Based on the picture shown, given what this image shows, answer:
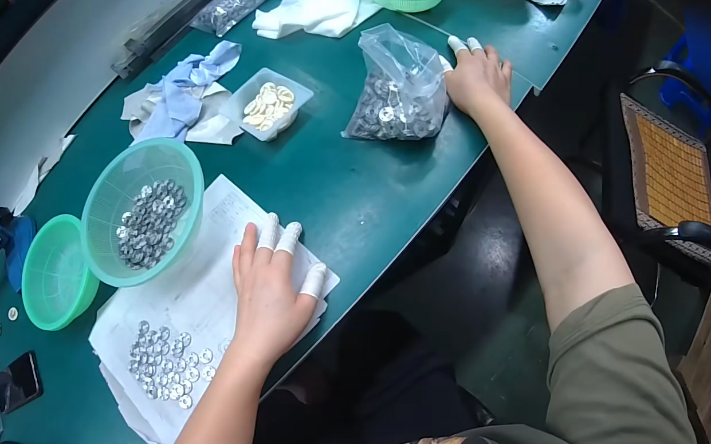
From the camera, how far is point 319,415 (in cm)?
61.3

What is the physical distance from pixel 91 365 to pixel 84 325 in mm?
60

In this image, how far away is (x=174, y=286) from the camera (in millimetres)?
379

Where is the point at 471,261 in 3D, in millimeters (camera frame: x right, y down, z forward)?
(390, 123, 1129)

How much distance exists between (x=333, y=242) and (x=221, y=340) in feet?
0.543

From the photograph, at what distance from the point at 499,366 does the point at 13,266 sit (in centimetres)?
128.4

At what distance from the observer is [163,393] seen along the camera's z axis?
0.334 meters

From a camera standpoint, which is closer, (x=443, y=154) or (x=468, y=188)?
(x=443, y=154)

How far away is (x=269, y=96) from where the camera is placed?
1.447 ft

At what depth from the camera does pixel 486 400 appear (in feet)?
3.143

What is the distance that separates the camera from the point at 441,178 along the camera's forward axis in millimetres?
409

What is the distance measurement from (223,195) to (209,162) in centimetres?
6.1

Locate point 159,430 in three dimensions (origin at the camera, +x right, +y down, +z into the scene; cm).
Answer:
(-22.5, 24.6, 31.6)

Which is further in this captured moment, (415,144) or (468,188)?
(468,188)

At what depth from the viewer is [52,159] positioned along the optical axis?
48.3 centimetres

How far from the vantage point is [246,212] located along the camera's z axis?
1.324 feet

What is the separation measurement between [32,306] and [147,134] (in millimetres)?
317

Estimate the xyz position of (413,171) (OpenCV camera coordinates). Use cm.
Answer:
(6.9, -6.0, 41.1)

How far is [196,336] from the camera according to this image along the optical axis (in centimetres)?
35.7

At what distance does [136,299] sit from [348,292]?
270 millimetres
